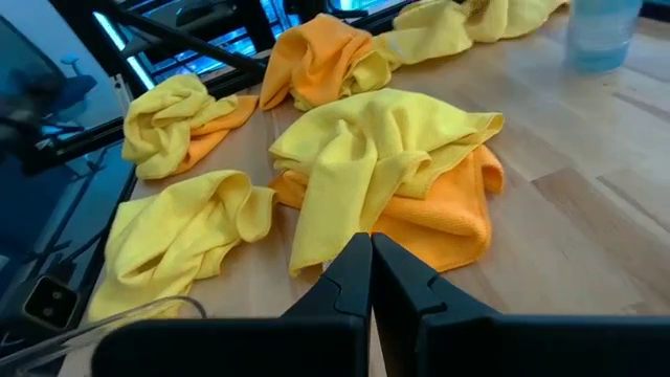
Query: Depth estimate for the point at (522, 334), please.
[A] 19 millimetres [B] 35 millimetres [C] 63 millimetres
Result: B
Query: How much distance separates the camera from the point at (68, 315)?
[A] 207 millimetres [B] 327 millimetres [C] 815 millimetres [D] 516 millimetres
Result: B
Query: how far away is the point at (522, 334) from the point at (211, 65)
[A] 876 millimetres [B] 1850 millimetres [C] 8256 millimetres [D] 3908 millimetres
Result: A
